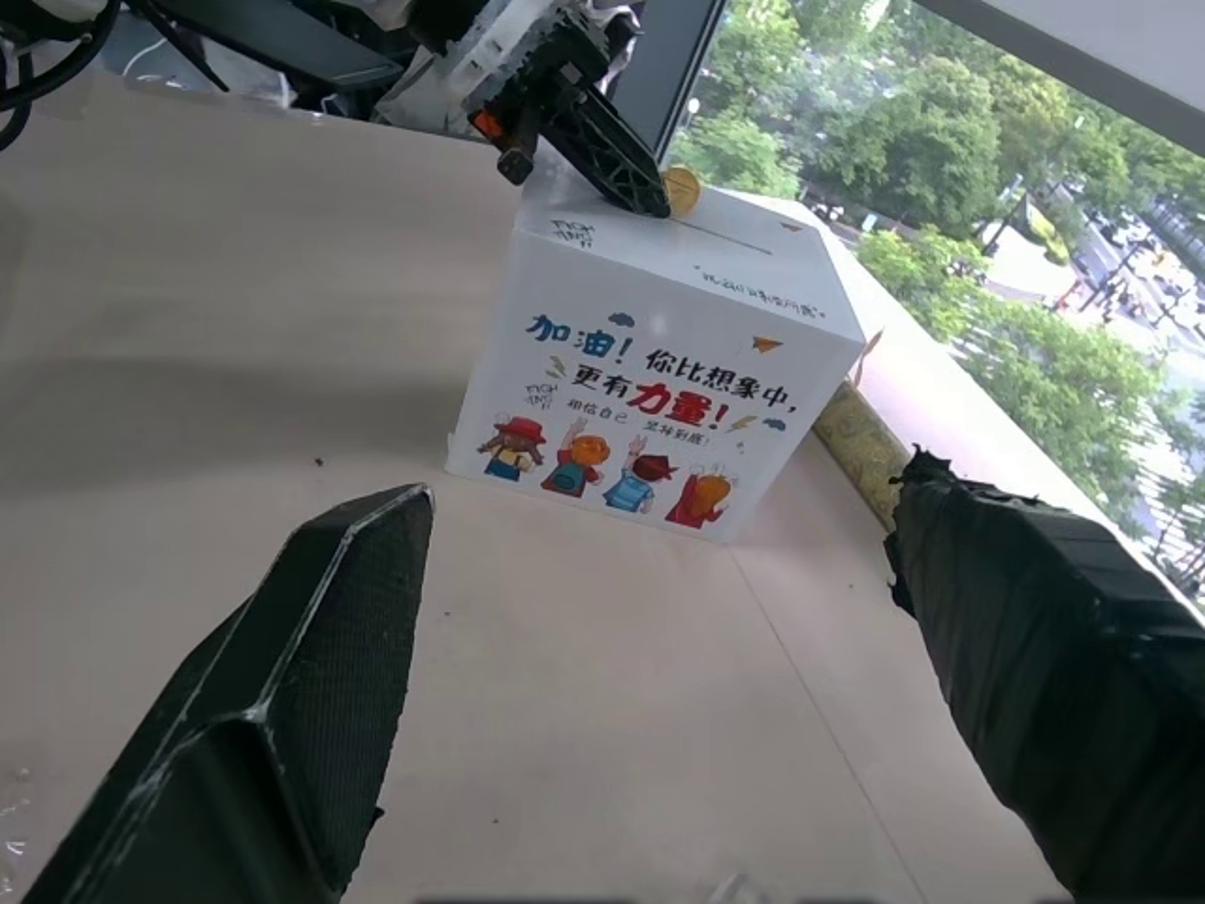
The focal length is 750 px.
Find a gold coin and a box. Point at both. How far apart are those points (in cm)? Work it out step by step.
Gold coin: pixel (684, 187), depth ≈ 37.5 cm
Box: pixel (667, 356), depth ≈ 34.1 cm
Offset in the image plane ≈ 9.1 cm
Depth offset = 37.5 − 34.1 = 3.4 cm
Distance = √(offset in the image plane² + depth offset²) = √(9.1² + 3.4²) = 9.7 cm
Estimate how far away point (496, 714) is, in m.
0.306
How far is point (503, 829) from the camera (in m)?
0.273
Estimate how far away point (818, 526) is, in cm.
46.2
